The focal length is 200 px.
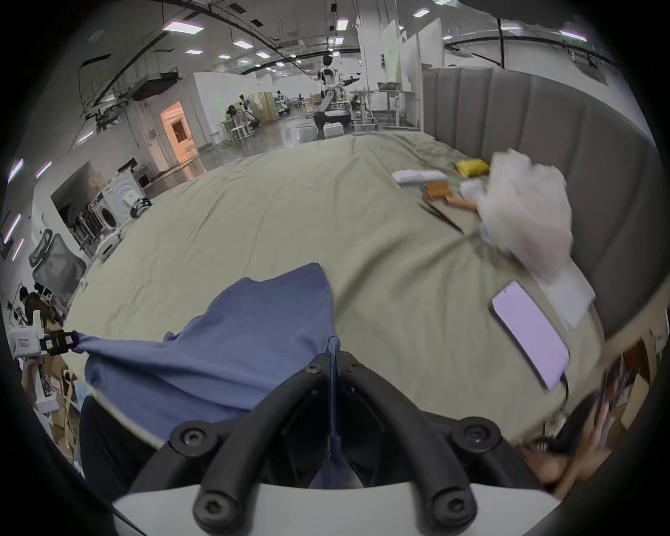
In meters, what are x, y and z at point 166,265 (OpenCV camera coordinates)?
(-0.425, -0.007, 0.382)

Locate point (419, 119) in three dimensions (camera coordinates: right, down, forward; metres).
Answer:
(1.389, -2.454, 2.485)

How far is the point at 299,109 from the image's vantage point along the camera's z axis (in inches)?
213.47

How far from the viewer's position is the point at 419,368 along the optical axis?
0.193 meters

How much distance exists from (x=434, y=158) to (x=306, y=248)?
1.774ft

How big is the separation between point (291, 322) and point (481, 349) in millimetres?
245

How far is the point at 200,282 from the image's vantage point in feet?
1.071

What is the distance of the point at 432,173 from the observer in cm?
45.4

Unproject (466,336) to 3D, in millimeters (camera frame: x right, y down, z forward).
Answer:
(165, 87, 206)

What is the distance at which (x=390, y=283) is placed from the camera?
10.72 inches

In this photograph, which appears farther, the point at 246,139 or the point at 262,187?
the point at 246,139

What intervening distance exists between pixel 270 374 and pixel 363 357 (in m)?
0.104

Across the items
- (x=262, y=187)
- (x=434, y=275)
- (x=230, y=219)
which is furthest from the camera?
(x=262, y=187)

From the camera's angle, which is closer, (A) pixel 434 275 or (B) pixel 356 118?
(A) pixel 434 275

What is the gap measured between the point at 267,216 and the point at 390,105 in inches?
187.84

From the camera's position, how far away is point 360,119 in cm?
328.9

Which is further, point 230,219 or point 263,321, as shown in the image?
point 230,219

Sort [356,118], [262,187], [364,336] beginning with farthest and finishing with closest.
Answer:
[356,118]
[262,187]
[364,336]

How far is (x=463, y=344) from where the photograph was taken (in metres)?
0.201

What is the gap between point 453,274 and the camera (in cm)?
26.6

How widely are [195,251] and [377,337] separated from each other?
43.5cm

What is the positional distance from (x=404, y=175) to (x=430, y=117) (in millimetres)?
578

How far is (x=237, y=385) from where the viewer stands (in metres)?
0.168
